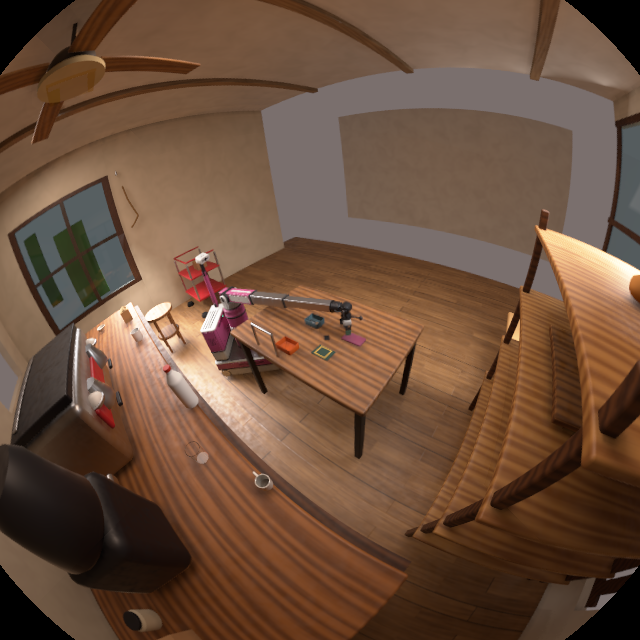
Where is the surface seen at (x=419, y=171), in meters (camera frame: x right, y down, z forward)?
(2.780, -4.149, 5.515)

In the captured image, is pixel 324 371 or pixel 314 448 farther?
pixel 314 448

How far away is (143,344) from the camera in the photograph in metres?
1.60

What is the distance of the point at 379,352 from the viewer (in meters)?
1.57

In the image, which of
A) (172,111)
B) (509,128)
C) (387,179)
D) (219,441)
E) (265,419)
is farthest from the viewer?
(387,179)

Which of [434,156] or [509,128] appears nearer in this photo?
[509,128]

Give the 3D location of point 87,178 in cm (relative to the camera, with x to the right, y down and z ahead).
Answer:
(-364.7, -222.0, 206.4)

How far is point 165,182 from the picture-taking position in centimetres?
320.1

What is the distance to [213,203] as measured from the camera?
4115 mm

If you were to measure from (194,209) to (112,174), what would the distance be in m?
1.78

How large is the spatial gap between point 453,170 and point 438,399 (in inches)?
235.02

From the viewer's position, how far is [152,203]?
10.428ft

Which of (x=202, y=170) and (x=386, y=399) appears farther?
(x=202, y=170)

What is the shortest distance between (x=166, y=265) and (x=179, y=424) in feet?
12.62

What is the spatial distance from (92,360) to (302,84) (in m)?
4.61

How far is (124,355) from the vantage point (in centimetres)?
151.2

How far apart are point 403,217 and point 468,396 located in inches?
242.20

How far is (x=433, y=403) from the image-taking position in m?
2.08

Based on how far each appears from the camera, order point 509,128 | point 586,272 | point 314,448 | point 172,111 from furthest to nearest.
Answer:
point 509,128 > point 172,111 > point 314,448 > point 586,272

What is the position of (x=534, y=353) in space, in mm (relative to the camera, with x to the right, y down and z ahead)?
(951, 149, 774)

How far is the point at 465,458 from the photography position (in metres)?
1.18

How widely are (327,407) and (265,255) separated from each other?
4.38 m

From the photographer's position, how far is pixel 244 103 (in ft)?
10.33
